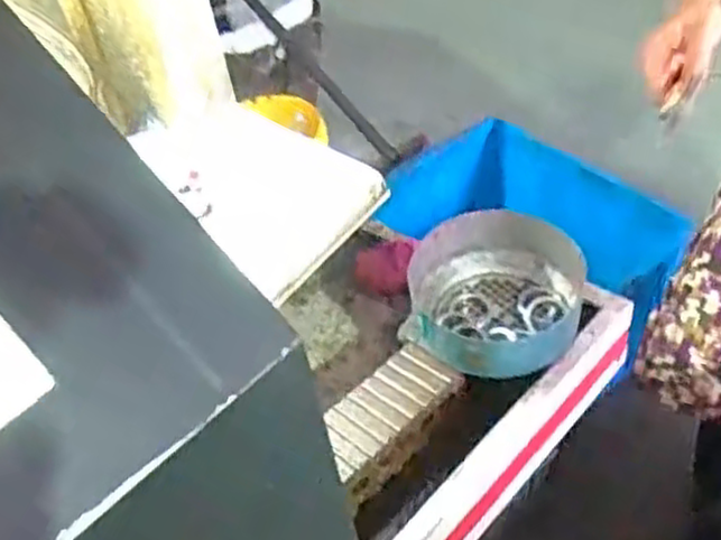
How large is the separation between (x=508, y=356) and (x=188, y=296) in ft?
1.555

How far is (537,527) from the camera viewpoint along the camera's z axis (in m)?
1.508

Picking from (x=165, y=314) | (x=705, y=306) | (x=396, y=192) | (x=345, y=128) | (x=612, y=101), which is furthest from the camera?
(x=345, y=128)

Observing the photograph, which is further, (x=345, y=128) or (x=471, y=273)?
(x=345, y=128)

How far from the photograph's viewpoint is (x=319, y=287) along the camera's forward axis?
1195 millimetres

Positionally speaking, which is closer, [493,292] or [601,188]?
[493,292]

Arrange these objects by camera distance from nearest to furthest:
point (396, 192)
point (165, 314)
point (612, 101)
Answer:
point (165, 314) → point (396, 192) → point (612, 101)

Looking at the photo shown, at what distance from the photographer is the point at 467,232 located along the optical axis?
101.2 centimetres

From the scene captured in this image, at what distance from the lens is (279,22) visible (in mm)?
2148

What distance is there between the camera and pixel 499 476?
2.854ft

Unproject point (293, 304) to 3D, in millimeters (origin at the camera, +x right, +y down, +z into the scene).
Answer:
(-94, 48, 1165)

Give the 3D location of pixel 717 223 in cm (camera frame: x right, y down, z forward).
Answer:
(47.9, -6.3, 112.3)

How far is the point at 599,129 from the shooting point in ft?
7.354

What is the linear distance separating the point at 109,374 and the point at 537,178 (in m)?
1.592

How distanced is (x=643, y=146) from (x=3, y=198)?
194.8 centimetres

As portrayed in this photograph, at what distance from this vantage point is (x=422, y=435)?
3.023 ft

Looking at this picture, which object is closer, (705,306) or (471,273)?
(471,273)

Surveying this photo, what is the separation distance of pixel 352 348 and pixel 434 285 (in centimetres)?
20.8

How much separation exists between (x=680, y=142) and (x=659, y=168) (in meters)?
0.085

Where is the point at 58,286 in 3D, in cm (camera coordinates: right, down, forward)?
(-17.0, 0.9, 47.0)

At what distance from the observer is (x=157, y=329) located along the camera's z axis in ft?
1.626

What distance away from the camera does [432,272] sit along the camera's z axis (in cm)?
100.1

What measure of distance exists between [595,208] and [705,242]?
761mm
